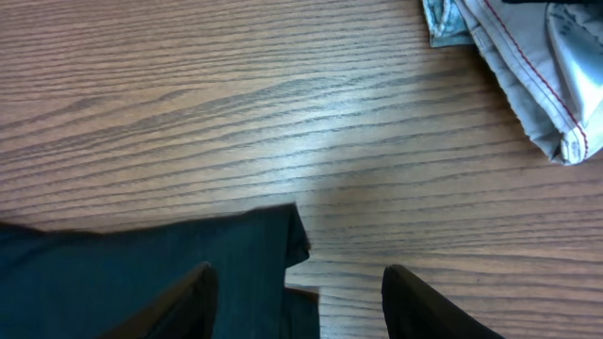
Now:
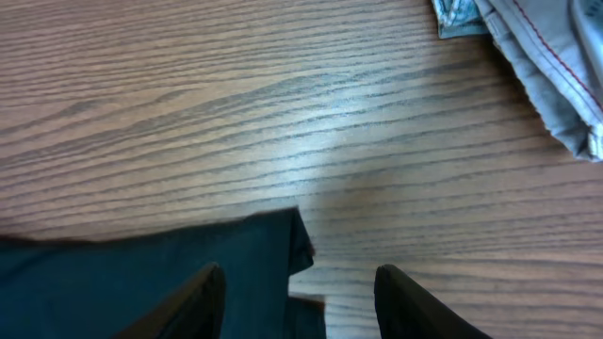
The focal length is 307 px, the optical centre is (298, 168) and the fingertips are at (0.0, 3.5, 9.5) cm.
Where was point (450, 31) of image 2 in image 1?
[440, 41]
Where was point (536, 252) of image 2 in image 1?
[515, 248]
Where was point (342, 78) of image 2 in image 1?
[339, 82]
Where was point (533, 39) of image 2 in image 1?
[514, 52]
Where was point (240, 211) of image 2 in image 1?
[240, 206]
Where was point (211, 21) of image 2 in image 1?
[214, 24]
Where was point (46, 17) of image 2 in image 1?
[53, 15]
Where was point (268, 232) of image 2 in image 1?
[267, 227]
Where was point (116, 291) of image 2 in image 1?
[118, 282]
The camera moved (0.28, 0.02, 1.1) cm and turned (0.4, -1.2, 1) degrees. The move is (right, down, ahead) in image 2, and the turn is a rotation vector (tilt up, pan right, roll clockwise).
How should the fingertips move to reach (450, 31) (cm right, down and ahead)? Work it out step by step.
In image 1: (440, 41)
Lens distortion: small
With the camera's turn undone = (440, 41) rotated by (-0.4, 1.2, -1) degrees = (445, 40)
Disparity in y = 40 - 31 = 9 px, too small to triangulate
Estimated depth: about 17.5 cm
Right of the camera: about 8.8 cm
Down from the camera: about -7.9 cm
From the fingertips = (right, down, depth) - fingertips = (8.8, -7.9, 17.5) - (0.0, 3.5, 9.5) = (8.8, -11.4, 8.0) cm
Between the fingers? no
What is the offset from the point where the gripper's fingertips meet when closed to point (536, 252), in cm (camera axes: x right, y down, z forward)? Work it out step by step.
In image 1: (515, 248)
Lens distortion: small
With the camera's turn undone = (515, 248) rotated by (-0.4, 1.2, -1) degrees = (527, 248)
Disparity in x = 527 - 536 = -9 px, too small to triangulate
Estimated depth: about 18.2 cm
Right of the camera: about 14.3 cm
Down from the camera: about 5.1 cm
From the fingertips = (right, down, depth) - fingertips = (14.3, 5.1, 18.2) - (0.0, 3.5, 9.5) = (14.3, 1.6, 8.7) cm
Between the fingers? no
